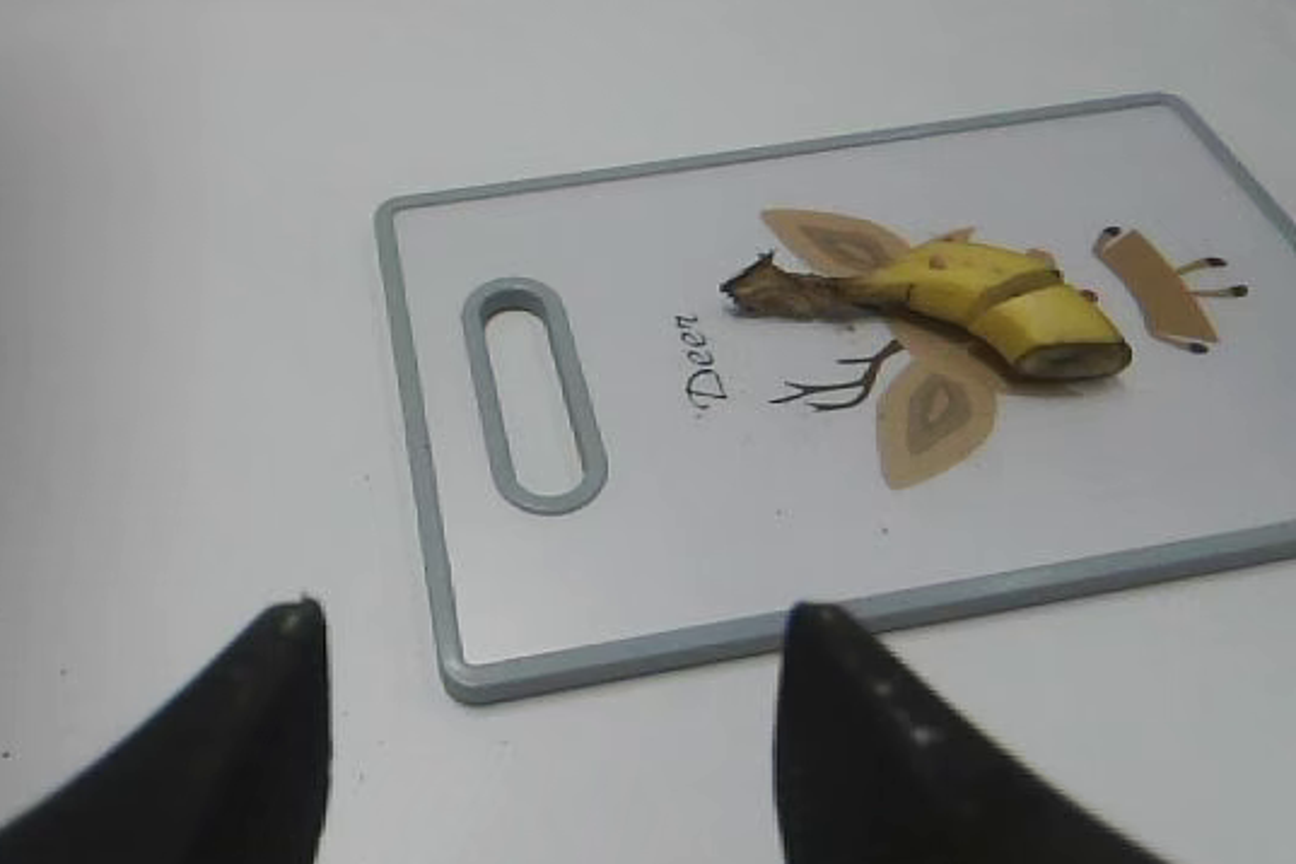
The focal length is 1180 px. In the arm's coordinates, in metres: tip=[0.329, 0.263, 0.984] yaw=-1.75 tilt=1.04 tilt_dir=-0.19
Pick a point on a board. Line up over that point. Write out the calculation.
Board: at (454, 667)
Spot straight below the gripper: below the picture
Gap right in the picture ≈ -0.021 m
Gap up in the picture ≈ 0.108 m
Picture right, in the arm's axes = (cos(yaw), sin(yaw)) = (cos(-1.75), sin(-1.75)) = (-0.178, -0.984)
Picture up, in the arm's axes = (-sin(yaw), cos(yaw)) = (0.984, -0.178)
Move = gap right * picture right + gap up * picture up = -0.021 * (-0.178, -0.984) + 0.108 * (0.984, -0.178) = (0.110, 0.001) m
Goal = tip + move = (0.329, 0.263) + (0.110, 0.001) = (0.439, 0.264) m
Distance to move = sqrt(0.110^2 + 0.001^2) = 0.110 m
Already lined up (within 0.02 m)? 0.110 >= 0.02, so no
